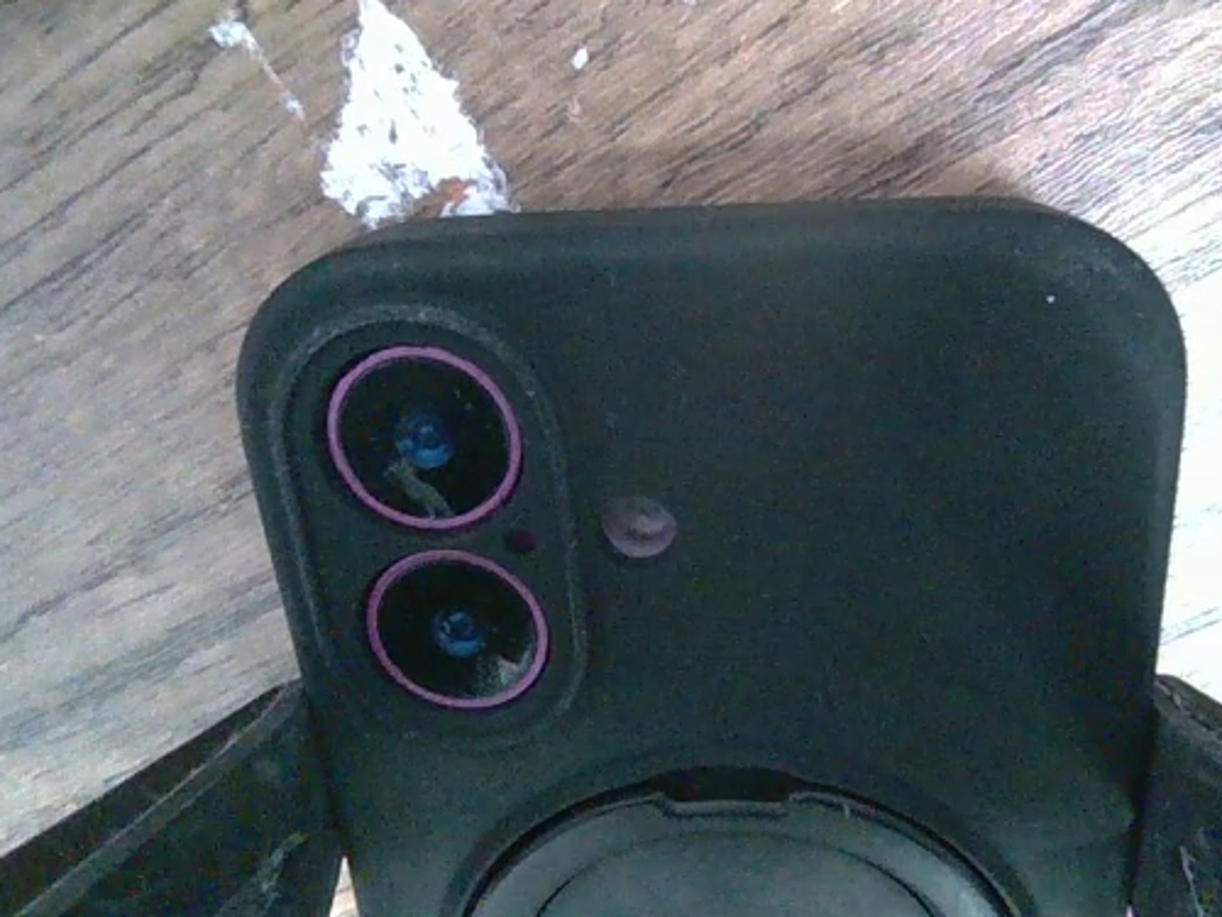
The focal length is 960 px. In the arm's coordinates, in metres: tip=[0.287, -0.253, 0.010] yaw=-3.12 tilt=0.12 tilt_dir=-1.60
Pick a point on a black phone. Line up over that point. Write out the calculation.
Black phone: at (719, 544)
Spot straight below the gripper: (727, 736)
Error right in the picture ~ 0.000 m
Error up in the picture ~ 0.027 m
Picture right, in the arm's axes = (cos(yaw), sin(yaw)) = (cos(-3.12), sin(-3.12)) = (-1.000, -0.022)
Picture up, in the arm's axes = (-sin(yaw), cos(yaw)) = (0.022, -1.000)
Move = error right * picture right + error up * picture up = 0.000 * (-1.000, -0.022) + 0.027 * (0.022, -1.000) = (0.001, -0.027) m
New position = tip + move = (0.287, -0.253) + (0.001, -0.027) = (0.288, -0.280) m
Length of the move = sqrt(0.001**2 + (-0.027)**2) = 0.027 m
Already lined up (within 0.02 m)? 0.027 >= 0.02, so no
